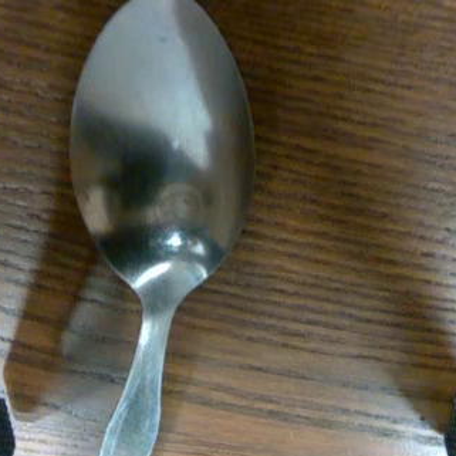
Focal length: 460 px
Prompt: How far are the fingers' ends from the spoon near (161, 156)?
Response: 5.6 cm

